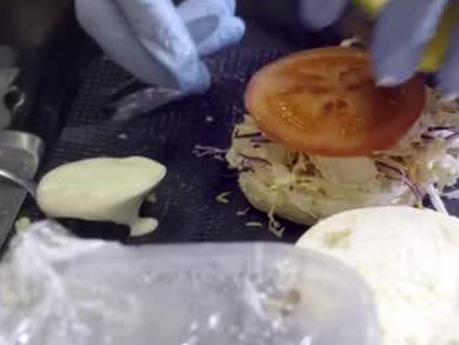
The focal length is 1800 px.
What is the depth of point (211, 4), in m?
0.884
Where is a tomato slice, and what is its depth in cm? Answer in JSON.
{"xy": [331, 104], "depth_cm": 80.5}
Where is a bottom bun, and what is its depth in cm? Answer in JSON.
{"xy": [310, 202], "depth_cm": 80.8}
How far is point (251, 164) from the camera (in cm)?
82.6
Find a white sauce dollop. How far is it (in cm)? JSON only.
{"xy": [102, 191], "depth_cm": 80.2}
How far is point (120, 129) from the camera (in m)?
0.886
